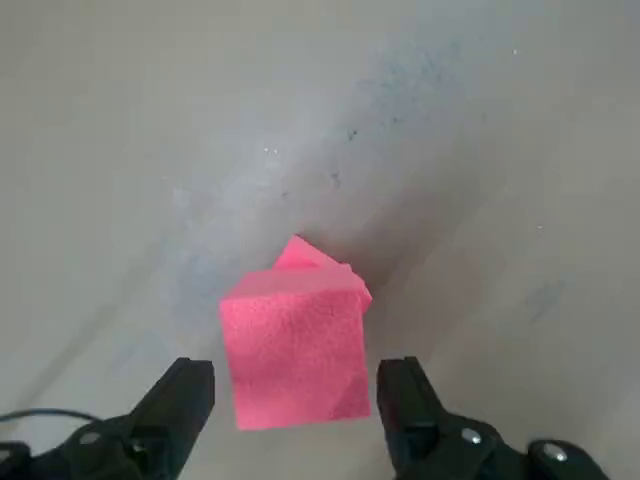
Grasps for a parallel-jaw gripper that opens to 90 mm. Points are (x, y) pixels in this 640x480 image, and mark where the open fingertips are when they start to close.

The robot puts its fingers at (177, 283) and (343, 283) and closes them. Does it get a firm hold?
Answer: No

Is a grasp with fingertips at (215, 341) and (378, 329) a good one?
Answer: Yes

